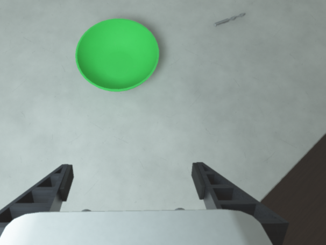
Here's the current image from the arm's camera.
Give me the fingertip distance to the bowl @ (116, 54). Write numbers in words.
thirty-four centimetres
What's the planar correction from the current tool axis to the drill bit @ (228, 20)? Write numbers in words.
nineteen centimetres to the right / five centimetres up
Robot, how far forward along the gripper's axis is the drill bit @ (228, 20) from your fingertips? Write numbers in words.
thirty-eight centimetres
